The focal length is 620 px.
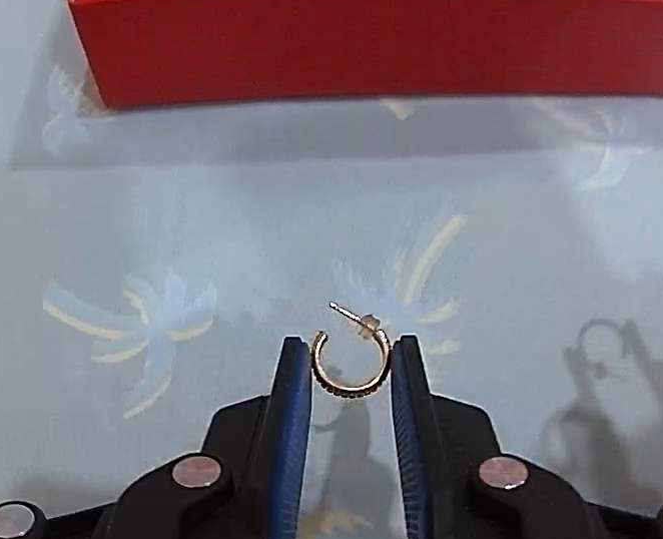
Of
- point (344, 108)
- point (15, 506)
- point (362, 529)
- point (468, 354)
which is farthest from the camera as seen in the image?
point (344, 108)

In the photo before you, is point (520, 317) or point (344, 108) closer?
point (520, 317)

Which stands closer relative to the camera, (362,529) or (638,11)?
(362,529)

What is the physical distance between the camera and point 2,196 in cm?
18.5

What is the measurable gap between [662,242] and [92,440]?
18.8 cm

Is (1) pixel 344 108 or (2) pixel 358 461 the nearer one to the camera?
(2) pixel 358 461

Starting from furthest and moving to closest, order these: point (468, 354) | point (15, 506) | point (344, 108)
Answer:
point (344, 108), point (468, 354), point (15, 506)

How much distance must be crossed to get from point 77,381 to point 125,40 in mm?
102

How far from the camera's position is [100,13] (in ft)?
0.53

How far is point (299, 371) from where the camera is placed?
0.372 feet

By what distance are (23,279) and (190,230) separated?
0.181 ft

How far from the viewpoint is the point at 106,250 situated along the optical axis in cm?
17.9

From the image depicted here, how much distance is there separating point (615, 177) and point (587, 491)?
0.357ft

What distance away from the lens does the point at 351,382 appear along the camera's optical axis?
163 millimetres

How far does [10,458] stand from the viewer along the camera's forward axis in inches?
5.87

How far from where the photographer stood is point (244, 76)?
0.19 m

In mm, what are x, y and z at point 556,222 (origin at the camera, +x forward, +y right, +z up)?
(190, 73, 14)

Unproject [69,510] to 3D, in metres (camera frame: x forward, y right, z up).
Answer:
(0.145, -0.069, -0.066)

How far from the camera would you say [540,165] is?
200mm

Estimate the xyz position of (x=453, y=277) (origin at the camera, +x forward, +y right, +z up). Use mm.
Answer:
(180, 36, -3)

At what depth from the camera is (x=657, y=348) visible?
0.563ft

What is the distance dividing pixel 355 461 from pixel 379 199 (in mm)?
81

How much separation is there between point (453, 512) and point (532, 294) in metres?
0.11
